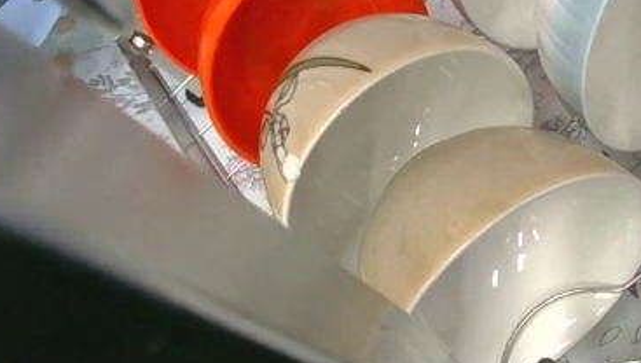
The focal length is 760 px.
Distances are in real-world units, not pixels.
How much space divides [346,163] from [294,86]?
0.117 ft

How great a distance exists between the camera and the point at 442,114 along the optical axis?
270 mm

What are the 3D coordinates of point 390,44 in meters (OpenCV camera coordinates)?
(0.025, -0.046, 0.267)

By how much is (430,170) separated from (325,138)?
0.04 metres

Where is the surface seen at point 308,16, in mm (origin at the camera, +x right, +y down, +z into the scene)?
(-3, -73, 357)

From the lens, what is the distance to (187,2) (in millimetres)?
417

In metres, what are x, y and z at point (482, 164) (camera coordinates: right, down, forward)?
(0.053, -0.006, 0.244)

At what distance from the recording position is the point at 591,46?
0.24 m

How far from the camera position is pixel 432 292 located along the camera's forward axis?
9.18 inches

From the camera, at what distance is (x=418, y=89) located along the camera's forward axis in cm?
26.4

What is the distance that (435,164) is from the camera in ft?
0.84

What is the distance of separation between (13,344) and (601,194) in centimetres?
21.6

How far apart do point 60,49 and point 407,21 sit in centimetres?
40.8

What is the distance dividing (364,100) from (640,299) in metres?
0.16

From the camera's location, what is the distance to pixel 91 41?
0.61 m

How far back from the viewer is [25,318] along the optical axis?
1.63 inches

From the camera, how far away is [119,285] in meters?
0.04
